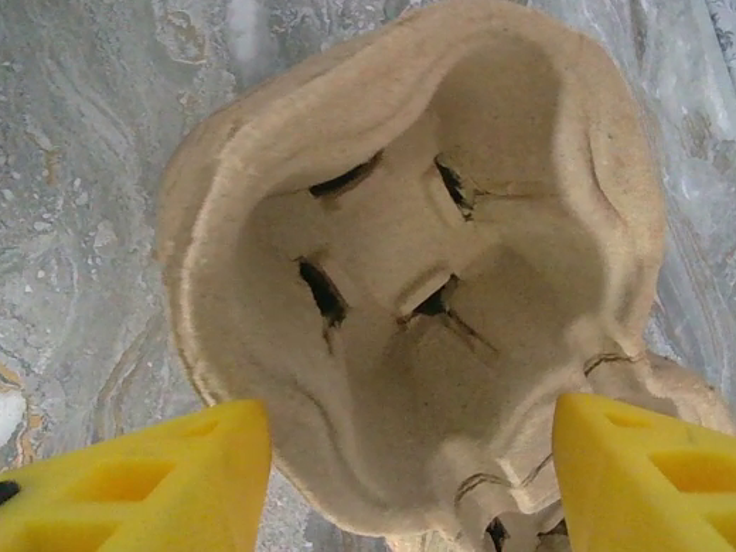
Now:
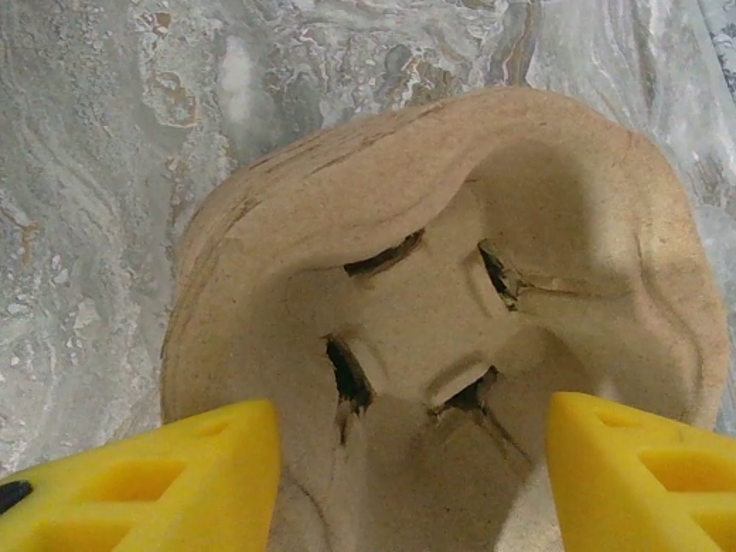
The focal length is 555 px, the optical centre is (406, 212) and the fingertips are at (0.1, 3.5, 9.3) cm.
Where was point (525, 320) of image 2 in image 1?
[481, 228]
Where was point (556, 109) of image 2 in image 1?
[518, 15]
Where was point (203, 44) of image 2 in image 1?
out of view
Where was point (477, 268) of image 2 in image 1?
[435, 181]
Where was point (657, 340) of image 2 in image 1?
[602, 230]
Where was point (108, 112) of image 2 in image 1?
[124, 47]
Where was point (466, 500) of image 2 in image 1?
[441, 393]
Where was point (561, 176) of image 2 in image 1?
[516, 82]
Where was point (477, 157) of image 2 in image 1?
[447, 65]
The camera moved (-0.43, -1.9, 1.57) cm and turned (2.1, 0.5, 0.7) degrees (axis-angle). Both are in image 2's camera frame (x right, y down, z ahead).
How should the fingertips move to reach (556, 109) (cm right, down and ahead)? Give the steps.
In image 1: (518, 15)
Lens distortion: small
With the camera's turn undone = (518, 15) rotated by (-2.1, -0.5, -0.7) degrees = (509, 37)
Parallax in y = 37 - 109 = -72 px
Pixels from centre = 37 - 212 = -175 px
Depth = (focal length * move down - pixels from centre * move ahead) / parallax = (555 * (-1.9) - (-175) * 1.57) / (-72) = (-1054.5 - (-274.75)) / (-72) = -779.75 / (-72) = 10.8 cm
Right of the camera = (x - centre x) * depth / focal length = (556 - 406) * 10.8 / 555 = 2.9 cm
Down from the camera = (y - centre y) * depth / focal length = (109 - 212) * 10.8 / 555 = -2.0 cm
From the fingertips = (right, down, depth) - fingertips = (2.9, -2.0, 10.8) - (0.1, 3.5, 9.3) = (2.8, -5.5, 1.5) cm
Would closing now pinch that exact spot? no
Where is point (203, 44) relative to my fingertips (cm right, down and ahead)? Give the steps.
In image 1: out of view, so can't triangulate
Estimated depth ~ 21.3 cm
Right of the camera = (x - centre x) * depth / focal length = (203 - 406) * 21.3 / 555 = -7.8 cm
Down from the camera = (y - centre y) * depth / focal length = (44 - 212) * 21.3 / 555 = -6.4 cm
From the fingertips = (right, down, depth) - fingertips = (-7.8, -6.4, 21.3) - (0.1, 3.5, 9.3) = (-7.9, -9.9, 12.0) cm
Would closing now pinch that exact spot? no
